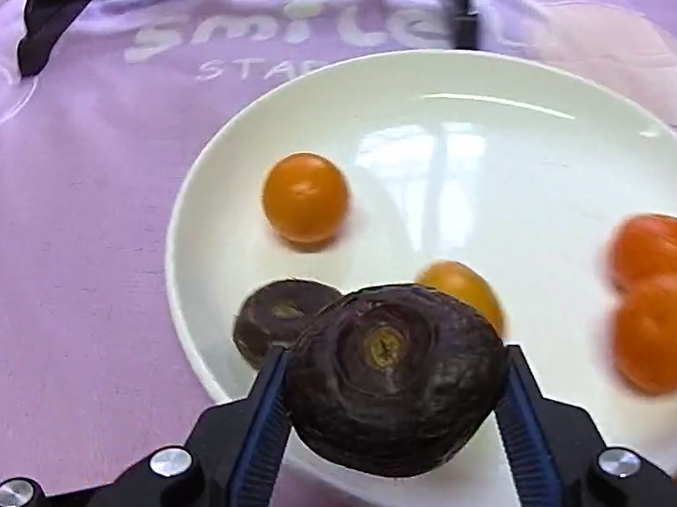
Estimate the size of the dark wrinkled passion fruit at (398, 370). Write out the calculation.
Actual span ≈ 4.3 cm
Opposite edges: (327, 459), (455, 299)
Span in the image = sqrt((455 - 327)^2 + (459 - 299)^2) = 205 px
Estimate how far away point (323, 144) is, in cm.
27.1
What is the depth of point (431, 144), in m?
0.28
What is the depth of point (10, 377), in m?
0.18
